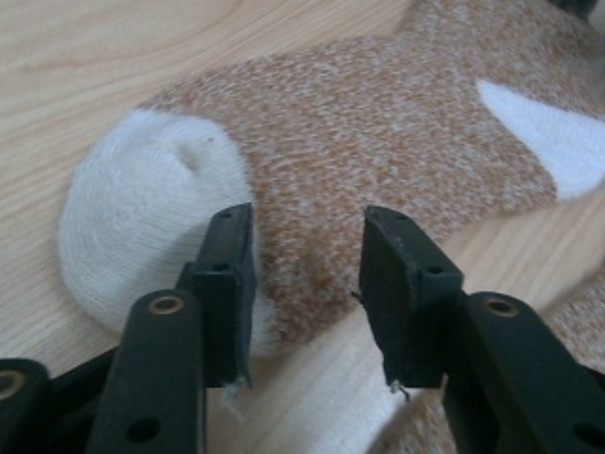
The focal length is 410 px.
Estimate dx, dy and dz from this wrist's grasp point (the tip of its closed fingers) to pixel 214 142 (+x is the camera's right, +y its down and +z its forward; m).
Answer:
(-0.027, -0.033, 0.007)

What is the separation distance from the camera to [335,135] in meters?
0.141

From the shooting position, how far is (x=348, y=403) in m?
0.114

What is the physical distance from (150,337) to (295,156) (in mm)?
81

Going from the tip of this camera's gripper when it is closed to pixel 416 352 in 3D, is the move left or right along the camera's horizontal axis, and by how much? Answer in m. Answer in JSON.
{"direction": "right", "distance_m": 0.020}

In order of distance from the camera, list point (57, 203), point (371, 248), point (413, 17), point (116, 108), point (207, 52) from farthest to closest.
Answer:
1. point (413, 17)
2. point (207, 52)
3. point (116, 108)
4. point (57, 203)
5. point (371, 248)

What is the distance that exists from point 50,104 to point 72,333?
7.6cm

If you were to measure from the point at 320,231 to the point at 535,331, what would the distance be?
0.065m

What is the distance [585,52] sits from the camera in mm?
220

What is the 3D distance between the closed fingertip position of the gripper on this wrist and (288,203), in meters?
0.016

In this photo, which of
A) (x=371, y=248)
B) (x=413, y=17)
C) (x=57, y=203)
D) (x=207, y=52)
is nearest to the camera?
(x=371, y=248)

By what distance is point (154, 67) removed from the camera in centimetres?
14.6

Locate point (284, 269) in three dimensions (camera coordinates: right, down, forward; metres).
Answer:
(-0.005, 0.011, 0.110)

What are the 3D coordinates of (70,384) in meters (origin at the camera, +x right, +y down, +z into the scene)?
(-0.037, 0.025, 0.062)

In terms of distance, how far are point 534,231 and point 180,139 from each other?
0.450ft

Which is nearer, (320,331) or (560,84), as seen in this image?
(320,331)

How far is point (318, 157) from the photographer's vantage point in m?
0.133

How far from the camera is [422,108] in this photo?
0.159 metres

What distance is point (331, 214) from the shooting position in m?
0.125

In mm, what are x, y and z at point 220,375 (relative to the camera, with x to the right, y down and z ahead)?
(-15, 27, 74)

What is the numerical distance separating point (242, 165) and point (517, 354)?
3.38 inches

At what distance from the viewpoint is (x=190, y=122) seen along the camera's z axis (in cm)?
12.2

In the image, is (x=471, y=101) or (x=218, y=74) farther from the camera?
(x=471, y=101)

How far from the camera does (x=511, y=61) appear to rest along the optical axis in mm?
193

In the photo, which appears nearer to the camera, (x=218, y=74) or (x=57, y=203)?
(x=57, y=203)

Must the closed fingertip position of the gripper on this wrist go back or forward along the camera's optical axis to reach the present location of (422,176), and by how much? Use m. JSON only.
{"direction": "forward", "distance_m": 0.030}

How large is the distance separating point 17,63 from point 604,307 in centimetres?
21.1
